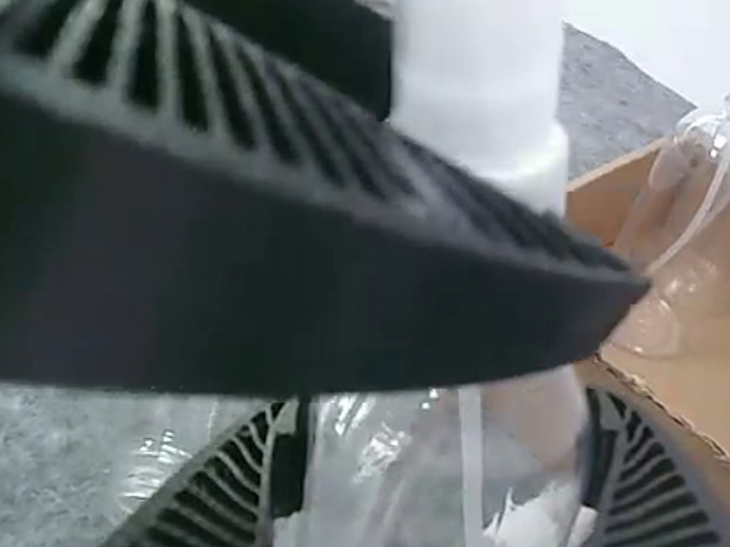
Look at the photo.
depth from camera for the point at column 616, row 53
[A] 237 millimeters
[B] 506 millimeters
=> [B]
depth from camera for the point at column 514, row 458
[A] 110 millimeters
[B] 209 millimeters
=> [A]
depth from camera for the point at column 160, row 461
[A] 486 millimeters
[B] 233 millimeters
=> [B]
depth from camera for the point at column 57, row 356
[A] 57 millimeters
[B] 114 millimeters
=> [A]
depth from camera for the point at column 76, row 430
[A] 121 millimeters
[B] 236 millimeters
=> [B]
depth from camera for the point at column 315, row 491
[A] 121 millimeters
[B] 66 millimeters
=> [A]
